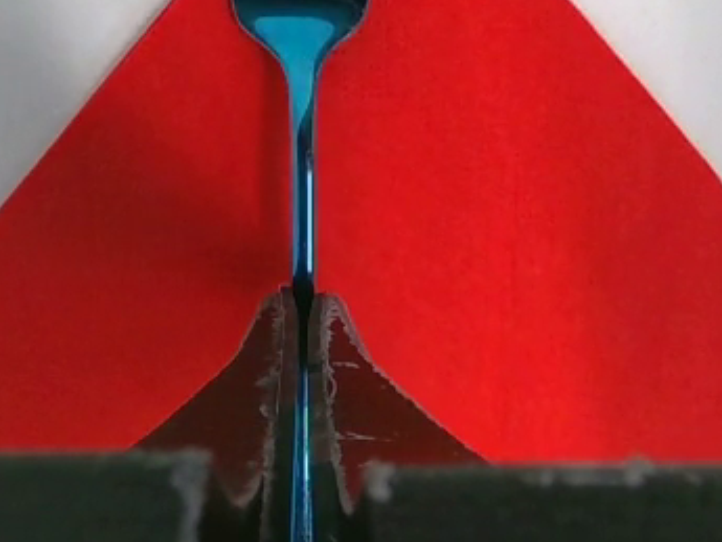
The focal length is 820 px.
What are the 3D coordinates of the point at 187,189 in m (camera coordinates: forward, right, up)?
(0.147, -0.032, 0.015)

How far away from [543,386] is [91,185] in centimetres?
10.9

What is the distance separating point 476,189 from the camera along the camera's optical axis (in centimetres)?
16.7

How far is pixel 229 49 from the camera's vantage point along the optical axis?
0.140 meters

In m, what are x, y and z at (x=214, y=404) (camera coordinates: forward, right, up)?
(0.094, -0.017, -0.015)

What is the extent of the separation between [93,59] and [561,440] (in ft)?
0.444

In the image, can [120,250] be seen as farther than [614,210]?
No

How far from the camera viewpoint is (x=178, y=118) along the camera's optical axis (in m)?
0.142

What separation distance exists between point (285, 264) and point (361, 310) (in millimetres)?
19

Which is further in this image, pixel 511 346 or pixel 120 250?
pixel 511 346

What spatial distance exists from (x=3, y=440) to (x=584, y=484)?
141mm

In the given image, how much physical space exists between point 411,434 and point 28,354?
0.294ft

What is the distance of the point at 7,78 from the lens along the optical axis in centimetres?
13.0

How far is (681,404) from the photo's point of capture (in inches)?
8.15

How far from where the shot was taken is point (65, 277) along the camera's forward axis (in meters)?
0.145

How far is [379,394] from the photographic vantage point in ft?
0.322

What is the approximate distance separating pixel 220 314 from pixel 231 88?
0.043 m

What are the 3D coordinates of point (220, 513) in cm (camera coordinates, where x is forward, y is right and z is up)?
(4.2, -0.7, -1.2)

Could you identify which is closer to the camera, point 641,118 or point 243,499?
point 243,499

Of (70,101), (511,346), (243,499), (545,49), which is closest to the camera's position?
(243,499)

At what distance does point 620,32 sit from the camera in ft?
0.546

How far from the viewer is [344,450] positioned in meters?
0.081

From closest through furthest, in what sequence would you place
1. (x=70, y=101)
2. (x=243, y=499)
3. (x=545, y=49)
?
(x=243, y=499), (x=70, y=101), (x=545, y=49)
